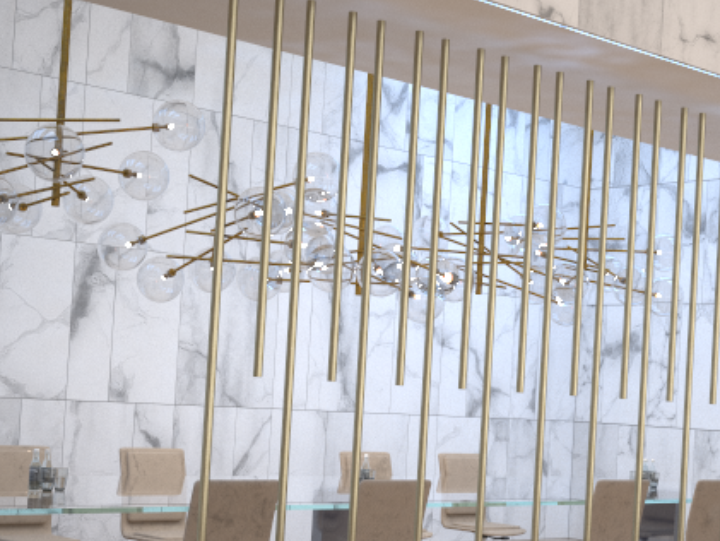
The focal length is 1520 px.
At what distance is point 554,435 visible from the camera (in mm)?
15851

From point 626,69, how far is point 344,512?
5.12m

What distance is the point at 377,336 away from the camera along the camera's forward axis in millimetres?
14306

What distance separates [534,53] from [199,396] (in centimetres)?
877

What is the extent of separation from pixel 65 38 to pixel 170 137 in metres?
0.74

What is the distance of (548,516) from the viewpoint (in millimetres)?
15762

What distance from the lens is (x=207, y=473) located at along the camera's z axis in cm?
377

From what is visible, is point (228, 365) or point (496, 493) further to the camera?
point (228, 365)

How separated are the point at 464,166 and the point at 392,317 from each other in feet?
5.79

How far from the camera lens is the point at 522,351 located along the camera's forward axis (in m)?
4.50

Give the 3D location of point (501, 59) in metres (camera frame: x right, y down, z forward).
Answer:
(0.42, -0.62, 4.48)

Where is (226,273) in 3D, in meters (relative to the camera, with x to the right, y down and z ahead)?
(-0.81, 0.02, 9.43)

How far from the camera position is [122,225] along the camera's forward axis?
29.7 ft

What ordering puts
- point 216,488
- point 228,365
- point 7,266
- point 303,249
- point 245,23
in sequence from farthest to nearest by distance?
point 228,365
point 7,266
point 303,249
point 216,488
point 245,23

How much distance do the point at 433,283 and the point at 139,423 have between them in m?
8.70

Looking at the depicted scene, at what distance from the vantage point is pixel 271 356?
13.5 meters

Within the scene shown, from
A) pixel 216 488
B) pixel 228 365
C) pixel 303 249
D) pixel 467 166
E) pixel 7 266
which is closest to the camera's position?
pixel 216 488

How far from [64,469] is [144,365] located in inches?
178

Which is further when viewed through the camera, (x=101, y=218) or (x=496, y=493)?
(x=496, y=493)

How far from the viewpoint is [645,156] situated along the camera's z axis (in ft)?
51.4

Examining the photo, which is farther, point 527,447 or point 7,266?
point 527,447

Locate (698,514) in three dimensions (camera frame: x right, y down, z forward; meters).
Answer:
(2.19, 1.58, 9.63)

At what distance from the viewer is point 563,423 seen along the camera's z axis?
15.9 meters
